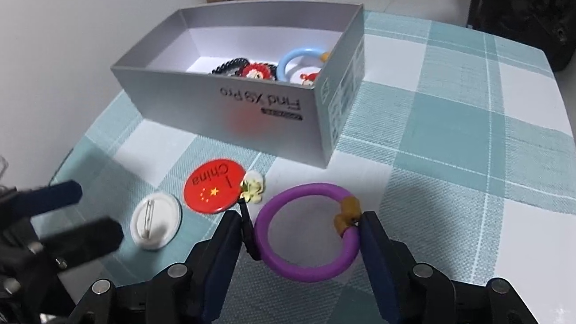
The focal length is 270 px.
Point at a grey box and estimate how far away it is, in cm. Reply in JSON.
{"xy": [293, 121], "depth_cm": 13.7}
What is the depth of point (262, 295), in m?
0.120
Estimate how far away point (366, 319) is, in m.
0.105
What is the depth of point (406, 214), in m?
0.135
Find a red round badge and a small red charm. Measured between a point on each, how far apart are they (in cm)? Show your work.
Red round badge: at (211, 189), depth ~ 15.7 cm
Small red charm: at (261, 71), depth ~ 19.6 cm
Gap in the image plane ~ 8.5 cm
Depth gap = 19.6 - 15.7 = 3.9 cm
Straight-line distance = sqrt(gap in the image plane**2 + depth gap**2) = sqrt(8.5**2 + 3.9**2) = 9.4 cm
